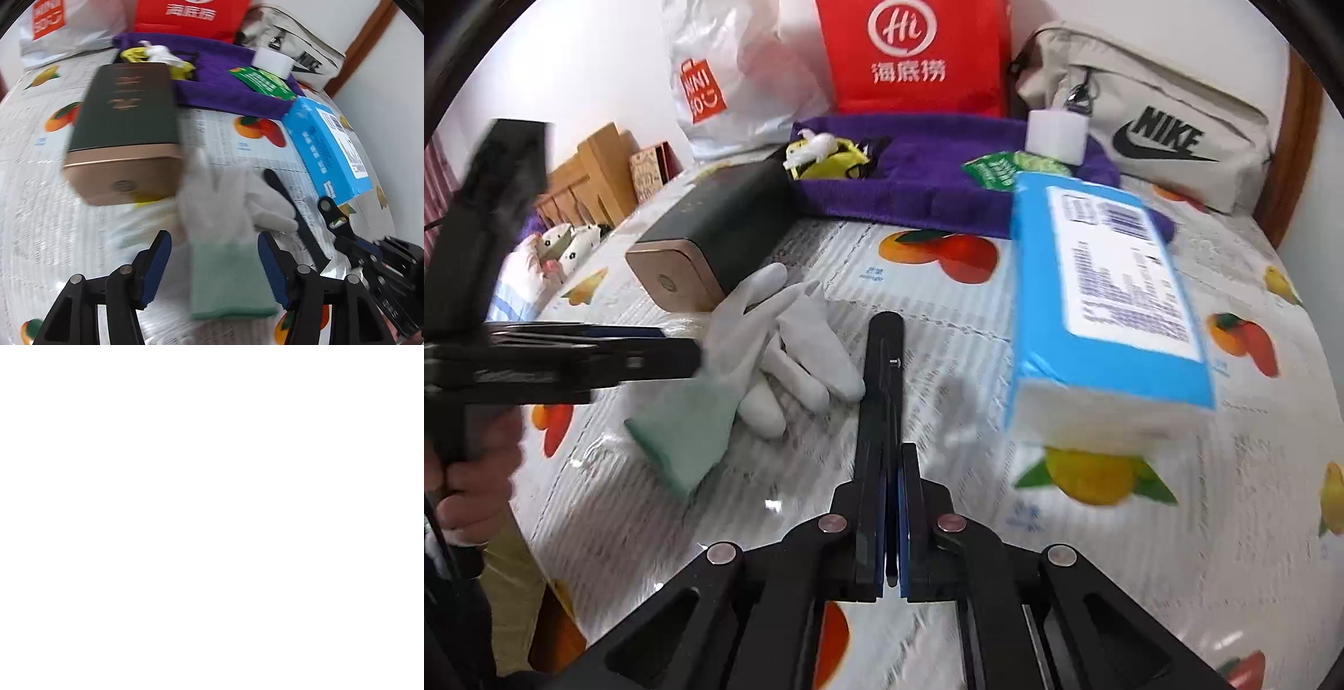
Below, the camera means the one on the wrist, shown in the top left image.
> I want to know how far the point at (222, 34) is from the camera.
Around 31.2 cm.
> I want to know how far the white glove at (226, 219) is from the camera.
Around 13.4 cm.
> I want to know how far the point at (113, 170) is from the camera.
Around 9.4 cm.
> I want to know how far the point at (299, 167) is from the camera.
Around 22.6 cm.
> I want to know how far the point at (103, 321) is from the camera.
Around 7.9 cm.
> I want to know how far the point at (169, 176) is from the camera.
Around 11.7 cm.
